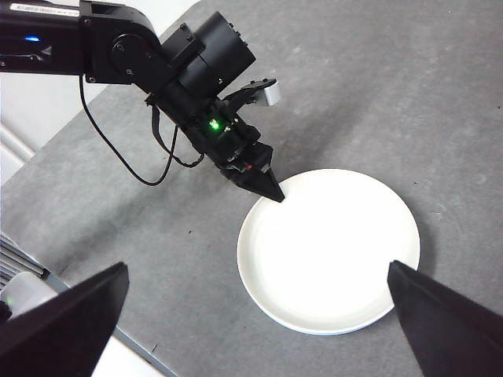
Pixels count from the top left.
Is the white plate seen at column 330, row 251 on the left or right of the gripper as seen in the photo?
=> Right, judging by the image.
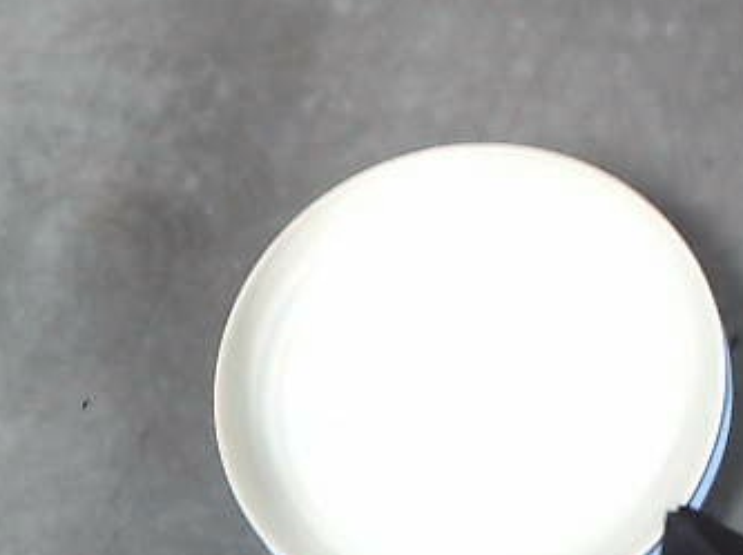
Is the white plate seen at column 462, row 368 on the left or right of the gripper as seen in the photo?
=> Right, judging by the image.
